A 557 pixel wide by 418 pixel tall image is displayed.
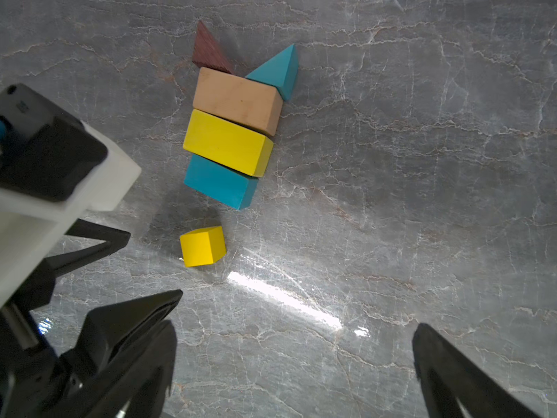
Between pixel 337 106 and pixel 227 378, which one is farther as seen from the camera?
pixel 227 378

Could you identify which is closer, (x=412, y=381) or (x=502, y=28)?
(x=502, y=28)

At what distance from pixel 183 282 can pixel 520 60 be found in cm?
32.4

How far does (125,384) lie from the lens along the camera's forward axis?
69mm

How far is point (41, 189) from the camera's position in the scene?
0.325ft

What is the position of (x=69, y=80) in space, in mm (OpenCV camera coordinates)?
(-200, -115, 234)

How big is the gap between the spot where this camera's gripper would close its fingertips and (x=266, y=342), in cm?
14.1

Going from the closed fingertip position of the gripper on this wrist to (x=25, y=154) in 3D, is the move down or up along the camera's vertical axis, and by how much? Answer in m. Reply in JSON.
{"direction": "up", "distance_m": 0.067}

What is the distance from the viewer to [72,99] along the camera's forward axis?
23.6 centimetres

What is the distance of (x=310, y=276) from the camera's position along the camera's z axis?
0.206 meters

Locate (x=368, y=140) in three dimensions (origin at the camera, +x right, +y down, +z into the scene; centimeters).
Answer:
(7.4, -5.2, 18.7)

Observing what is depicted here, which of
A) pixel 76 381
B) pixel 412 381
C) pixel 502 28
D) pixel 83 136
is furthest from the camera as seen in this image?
pixel 412 381

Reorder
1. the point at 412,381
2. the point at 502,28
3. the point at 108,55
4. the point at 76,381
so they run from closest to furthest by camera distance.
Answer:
the point at 76,381, the point at 502,28, the point at 412,381, the point at 108,55

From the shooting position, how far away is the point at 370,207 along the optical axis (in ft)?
0.627

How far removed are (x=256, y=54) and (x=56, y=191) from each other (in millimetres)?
168

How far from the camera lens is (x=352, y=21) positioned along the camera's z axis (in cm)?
18.2

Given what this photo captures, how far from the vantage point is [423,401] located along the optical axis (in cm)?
19.8

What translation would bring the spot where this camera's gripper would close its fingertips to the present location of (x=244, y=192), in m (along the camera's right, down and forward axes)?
(-0.031, -0.060, 0.087)

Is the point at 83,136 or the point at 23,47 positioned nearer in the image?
the point at 83,136

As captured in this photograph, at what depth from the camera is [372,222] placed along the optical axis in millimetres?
192

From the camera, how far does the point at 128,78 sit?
223 millimetres

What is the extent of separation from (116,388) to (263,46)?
0.219 metres

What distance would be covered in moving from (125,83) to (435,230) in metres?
0.298

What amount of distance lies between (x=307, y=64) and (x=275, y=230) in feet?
0.435

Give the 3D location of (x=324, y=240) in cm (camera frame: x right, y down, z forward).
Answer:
(4.1, 2.5, 20.1)

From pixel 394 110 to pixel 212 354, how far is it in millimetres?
259

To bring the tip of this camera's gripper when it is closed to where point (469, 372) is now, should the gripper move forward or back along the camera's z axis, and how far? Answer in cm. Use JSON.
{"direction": "back", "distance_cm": 3.1}
